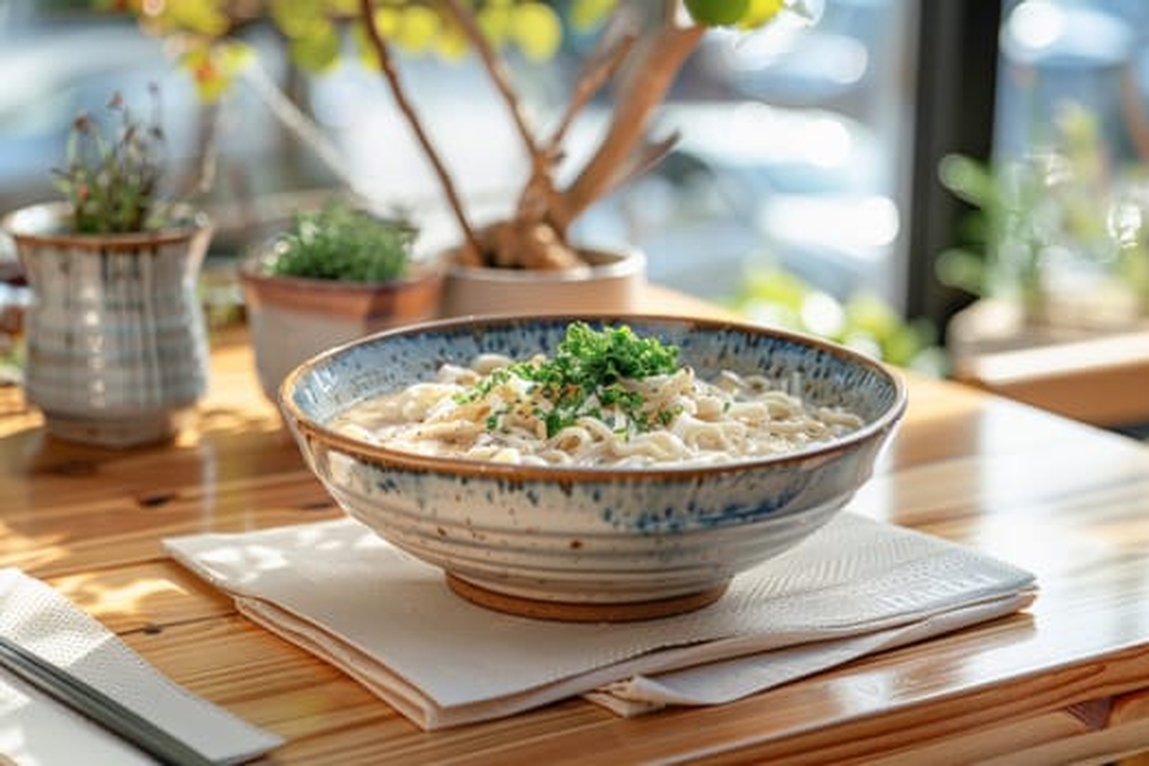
### What is the depth value of the white napkin @ x=598, y=659?
It's about 91.8cm away.

### I want to know how far the ceramic bowl @ x=592, y=508 is from the camera.
About 88.4cm from the camera.

### Which is bigger, really: the ceramic bowl @ x=592, y=508 or the white napkin @ x=598, y=659?
the white napkin

### closest to cam between the noodles @ x=594, y=416 and the ceramic planter @ x=325, y=314?
The noodles is in front.

### Sanity check: how long is the ceramic planter @ x=325, y=314 really?
Best guess, 8.2cm.

### How long is it, the blue rim of bowl @ x=589, y=471?
close to 20.2cm

